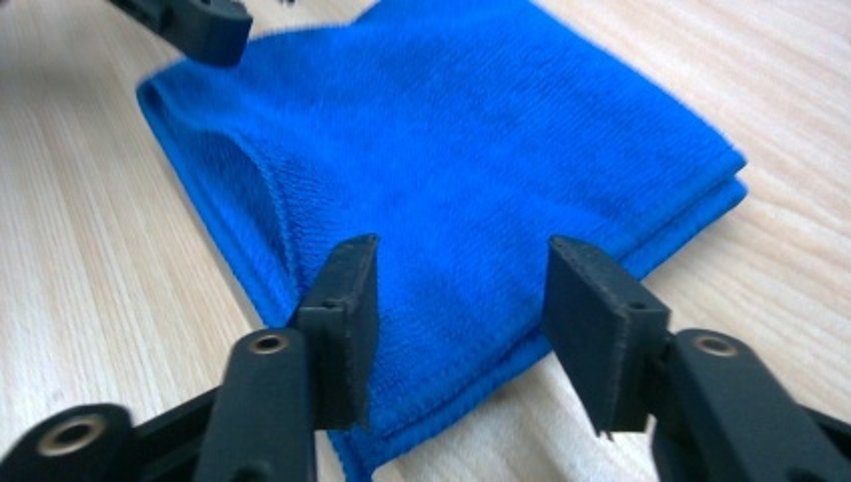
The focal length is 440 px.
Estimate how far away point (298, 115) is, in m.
0.156
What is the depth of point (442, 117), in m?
0.147
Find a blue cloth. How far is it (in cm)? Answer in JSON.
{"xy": [436, 125], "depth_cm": 14.6}
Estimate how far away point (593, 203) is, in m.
0.118
